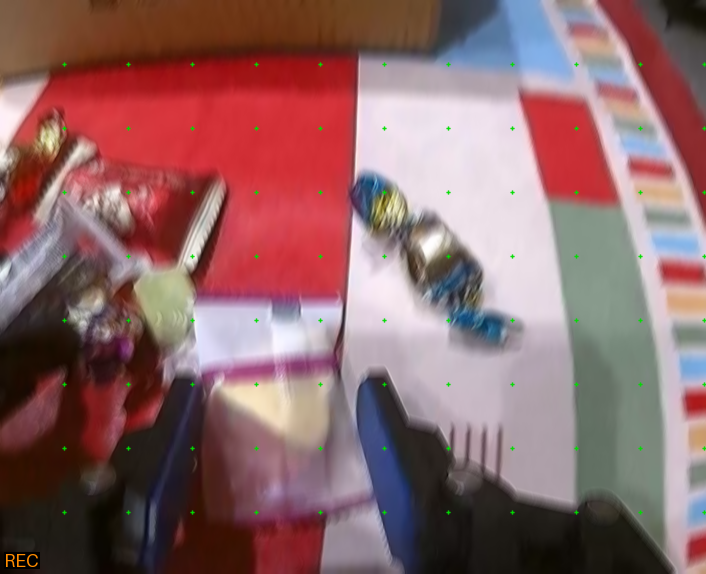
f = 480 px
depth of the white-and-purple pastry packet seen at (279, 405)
approx. 11.9 cm
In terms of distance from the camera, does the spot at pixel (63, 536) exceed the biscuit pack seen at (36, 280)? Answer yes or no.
no
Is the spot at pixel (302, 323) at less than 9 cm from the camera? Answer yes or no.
no
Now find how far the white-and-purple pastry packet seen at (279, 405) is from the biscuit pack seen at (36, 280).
approx. 8.2 cm
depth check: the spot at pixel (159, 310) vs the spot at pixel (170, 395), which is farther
the spot at pixel (159, 310)
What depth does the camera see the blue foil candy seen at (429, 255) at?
approx. 13.5 cm
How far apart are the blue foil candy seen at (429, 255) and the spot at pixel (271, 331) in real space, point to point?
approx. 4.9 cm
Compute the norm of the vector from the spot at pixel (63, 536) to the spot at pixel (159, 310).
approx. 8.3 cm
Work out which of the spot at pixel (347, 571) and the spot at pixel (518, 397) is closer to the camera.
the spot at pixel (347, 571)
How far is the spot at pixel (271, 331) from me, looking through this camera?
approx. 12.6 cm
